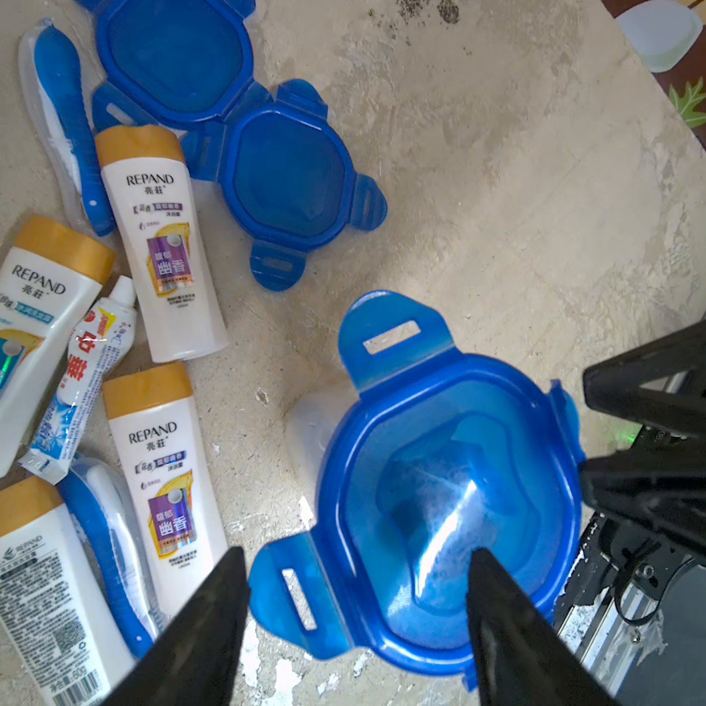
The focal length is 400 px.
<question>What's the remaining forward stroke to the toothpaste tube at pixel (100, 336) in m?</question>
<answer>roughly 0.127 m</answer>
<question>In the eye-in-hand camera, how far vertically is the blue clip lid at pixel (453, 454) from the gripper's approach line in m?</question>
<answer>0.010 m up</answer>
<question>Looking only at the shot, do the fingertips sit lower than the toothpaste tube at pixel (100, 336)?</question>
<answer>yes</answer>
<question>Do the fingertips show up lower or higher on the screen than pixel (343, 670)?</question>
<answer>higher</answer>
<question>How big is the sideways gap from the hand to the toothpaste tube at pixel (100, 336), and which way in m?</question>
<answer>0.136 m left</answer>
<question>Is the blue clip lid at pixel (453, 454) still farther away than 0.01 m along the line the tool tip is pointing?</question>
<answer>yes</answer>
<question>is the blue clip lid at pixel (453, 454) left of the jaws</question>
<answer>no</answer>
